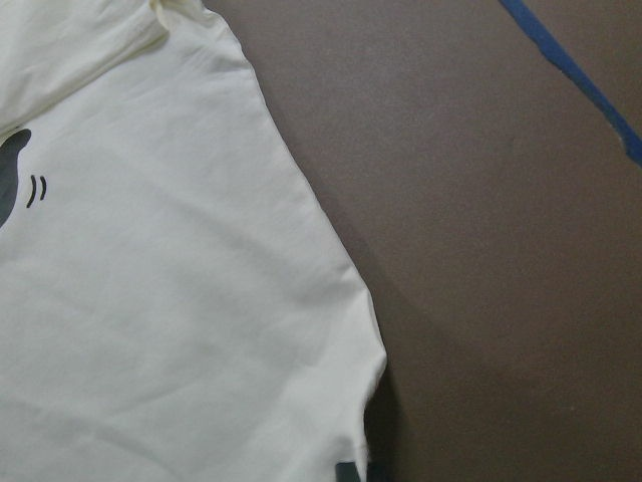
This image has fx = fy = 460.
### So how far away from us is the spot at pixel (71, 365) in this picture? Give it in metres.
about 0.251m

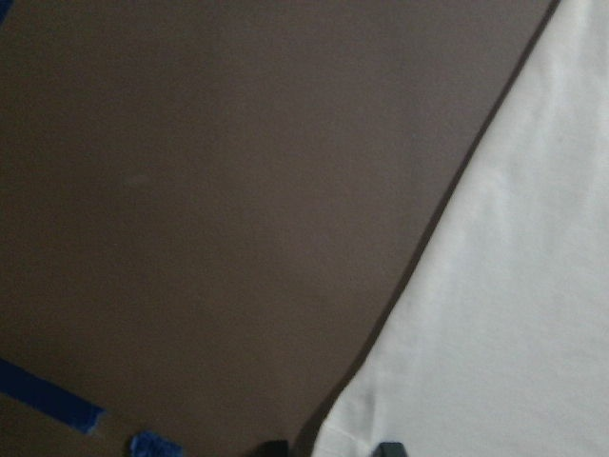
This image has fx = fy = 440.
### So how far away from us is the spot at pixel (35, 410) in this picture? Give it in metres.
about 0.144m

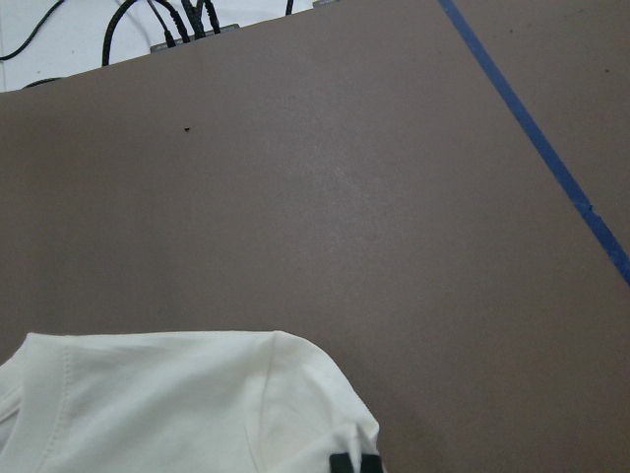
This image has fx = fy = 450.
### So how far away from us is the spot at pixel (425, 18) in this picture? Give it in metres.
about 0.347m

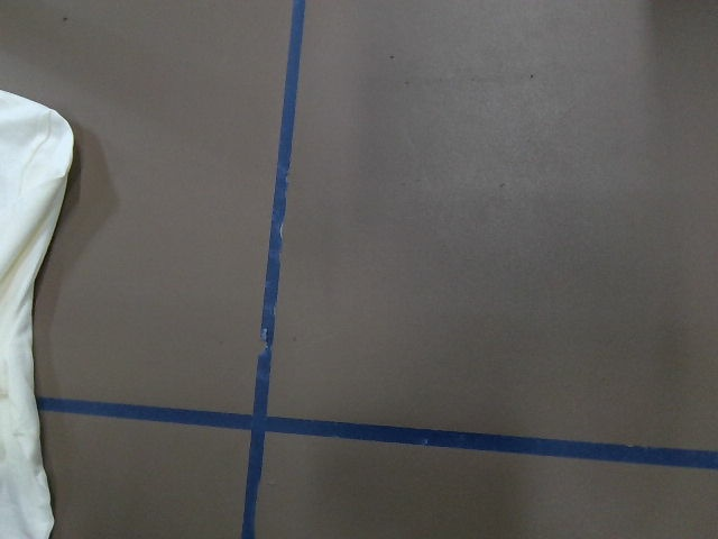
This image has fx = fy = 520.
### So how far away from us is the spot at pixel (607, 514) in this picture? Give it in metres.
about 0.302m

